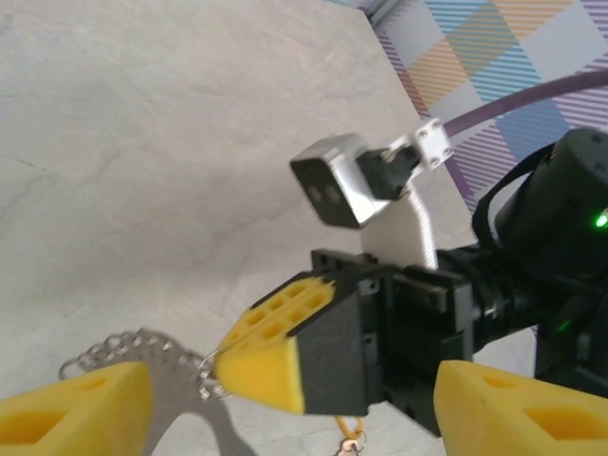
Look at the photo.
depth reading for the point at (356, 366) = 185 mm
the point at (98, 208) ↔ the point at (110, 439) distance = 278 mm
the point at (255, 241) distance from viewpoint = 397 mm
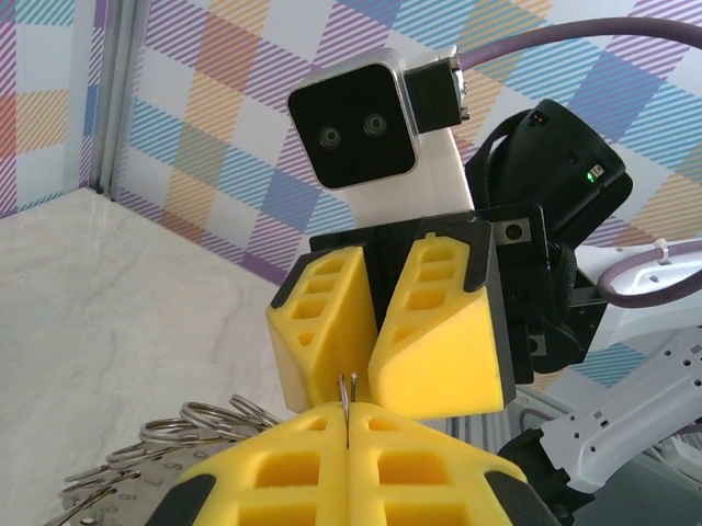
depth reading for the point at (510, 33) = 570 mm
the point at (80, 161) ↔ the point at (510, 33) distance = 710 mm
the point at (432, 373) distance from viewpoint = 102 mm
